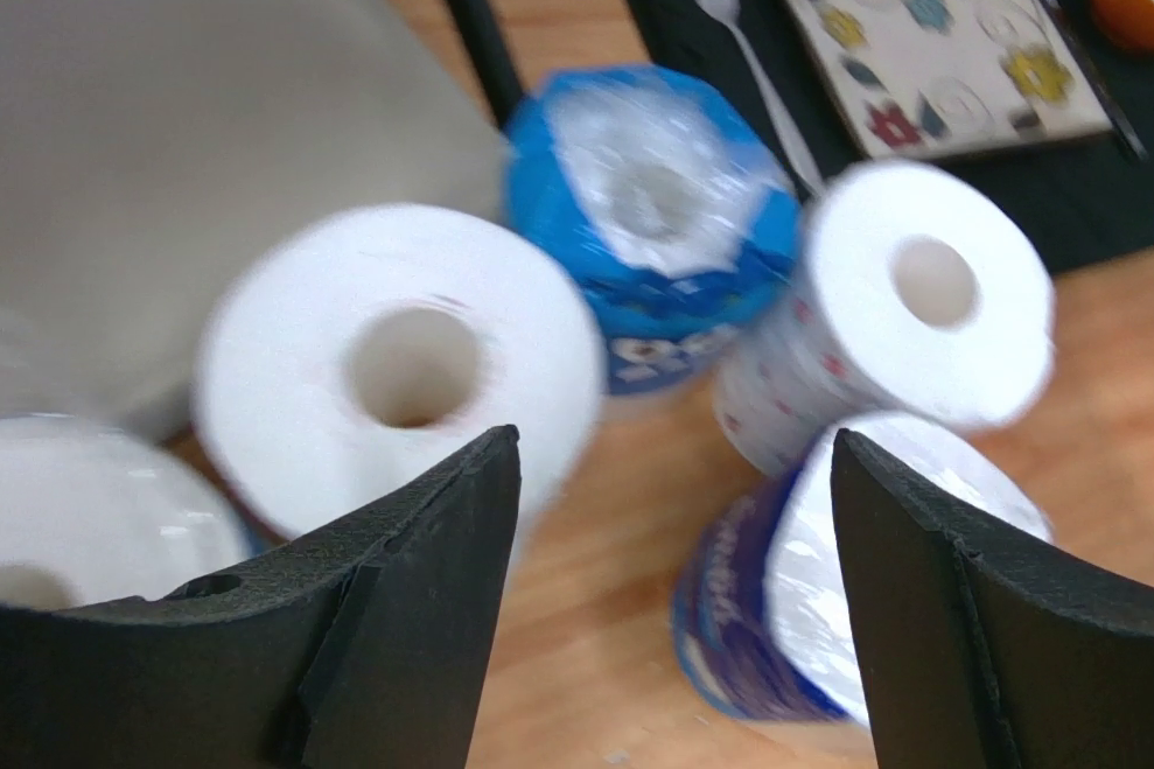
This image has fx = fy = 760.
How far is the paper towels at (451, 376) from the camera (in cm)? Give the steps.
True size ~ 11.1 cm
Opposite edges: (199, 362), (603, 385)
Size in pixels = sqrt((603 - 199)**2 + (385 - 362)**2) = 405 px
Depth = focal length * true size / size in pixels = 760 * 11.1 / 405 = 20.8 cm
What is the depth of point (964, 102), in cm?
48.3
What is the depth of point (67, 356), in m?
0.273
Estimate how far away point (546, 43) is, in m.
0.428
